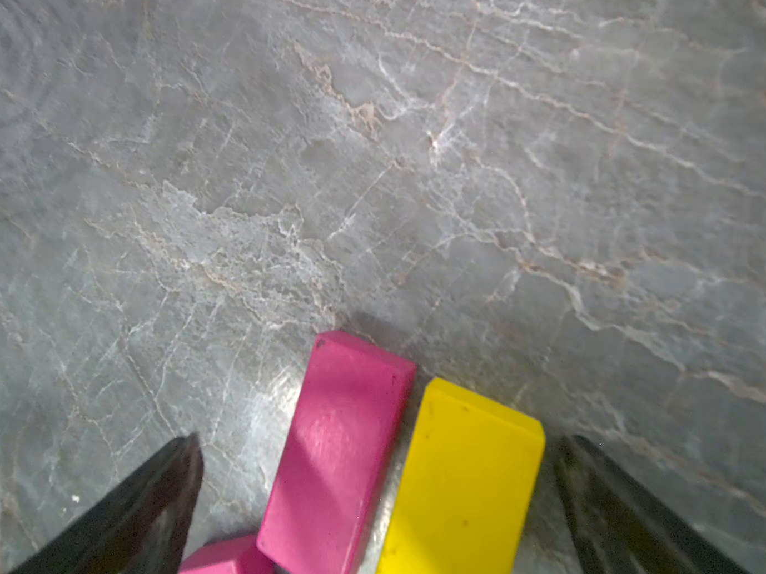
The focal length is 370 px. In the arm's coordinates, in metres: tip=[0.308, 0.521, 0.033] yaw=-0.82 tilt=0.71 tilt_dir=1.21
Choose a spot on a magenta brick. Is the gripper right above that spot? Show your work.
Magenta brick: at (336, 452)
Where the gripper would land: (389, 446)
Error right in the image ≈ -0.017 m
Error up in the image ≈ -0.003 m
Image right, in the arm's axes = (cos(yaw), sin(yaw)) = (cos(-0.82), sin(-0.82)) = (0.682, -0.731)
Image up, in the arm's axes = (-sin(yaw), cos(yaw)) = (0.731, 0.682)
Move = error right × image right + error up × image up = -0.017 × (0.682, -0.731) + (-0.003) × (0.731, 0.682) = (-0.014, 0.010) m
Target = tip + move = (0.308, 0.521) + (-0.014, 0.010) = (0.294, 0.531) m
Distance to move = √((-0.014)² + 0.010²) = 0.017 m
Lined up (within 0.02 m)? 0.017 < 0.02, so yes
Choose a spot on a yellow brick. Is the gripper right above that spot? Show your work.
Yellow brick: at (463, 481)
Where the gripper would land: (389, 446)
Error right in the image ≈ 0.019 m
Error up in the image ≈ -0.006 m
Image right, in the arm's axes = (cos(yaw), sin(yaw)) = (cos(-0.82), sin(-0.82)) = (0.682, -0.731)
Image up, in the arm's axes = (-sin(yaw), cos(yaw)) = (0.731, 0.682)
Move = error right × image right + error up × image up = 0.019 × (0.682, -0.731) + (-0.006) × (0.731, 0.682) = (0.009, -0.018) m
Target = tip + move = (0.308, 0.521) + (0.009, -0.018) = (0.317, 0.503) m
Distance to move = √(0.009² + (-0.018)²) = 0.02012 m
Lined up (within 0.02 m)? 0.02012 ≥ 0.02, so no
